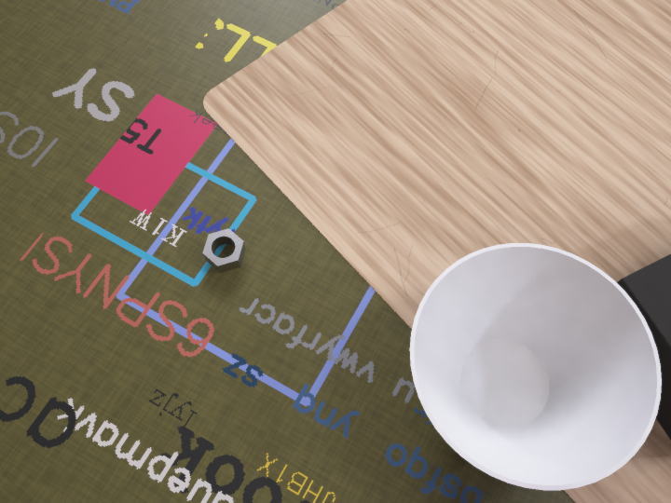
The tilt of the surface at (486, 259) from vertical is 23 deg.
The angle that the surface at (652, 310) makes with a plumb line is 89 deg.
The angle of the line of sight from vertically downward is 23 deg.
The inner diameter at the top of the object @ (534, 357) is 10.2 cm.
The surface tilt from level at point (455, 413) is 57 deg.
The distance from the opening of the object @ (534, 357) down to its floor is 4.9 cm.
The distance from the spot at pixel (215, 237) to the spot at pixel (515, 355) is 16.6 cm.
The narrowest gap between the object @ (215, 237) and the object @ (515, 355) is 10.5 cm.
